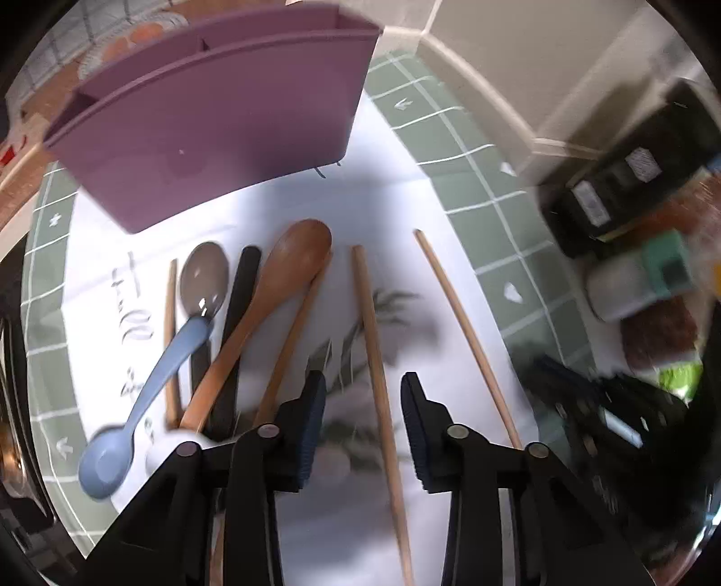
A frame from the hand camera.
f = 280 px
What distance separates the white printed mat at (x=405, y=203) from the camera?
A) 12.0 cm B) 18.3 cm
B) 18.3 cm

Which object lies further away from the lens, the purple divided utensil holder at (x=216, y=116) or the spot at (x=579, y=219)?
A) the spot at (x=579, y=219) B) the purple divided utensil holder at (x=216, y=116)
A) the spot at (x=579, y=219)

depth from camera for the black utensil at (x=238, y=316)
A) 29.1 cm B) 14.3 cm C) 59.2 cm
B) 14.3 cm

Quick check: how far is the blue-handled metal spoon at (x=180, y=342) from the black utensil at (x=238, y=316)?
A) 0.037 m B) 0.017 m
A) 0.037 m

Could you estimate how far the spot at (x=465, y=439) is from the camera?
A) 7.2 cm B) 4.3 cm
A) 7.2 cm

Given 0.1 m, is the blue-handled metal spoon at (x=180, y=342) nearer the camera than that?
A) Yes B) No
B) No

